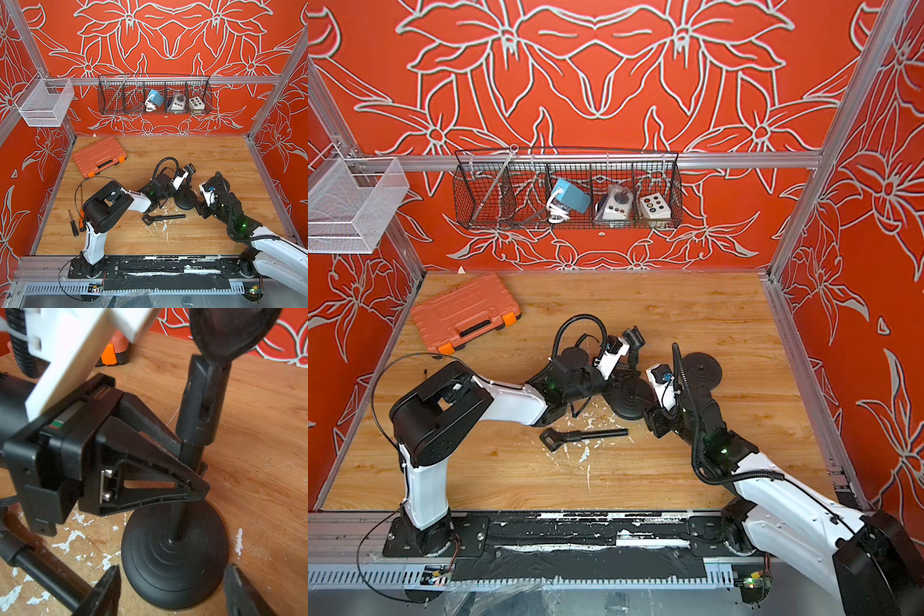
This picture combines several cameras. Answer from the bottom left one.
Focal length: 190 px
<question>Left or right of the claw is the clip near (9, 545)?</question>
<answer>left</answer>
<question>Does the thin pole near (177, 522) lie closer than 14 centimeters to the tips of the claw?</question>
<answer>Yes.</answer>
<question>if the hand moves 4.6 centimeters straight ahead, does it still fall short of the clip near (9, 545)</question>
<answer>Yes.</answer>
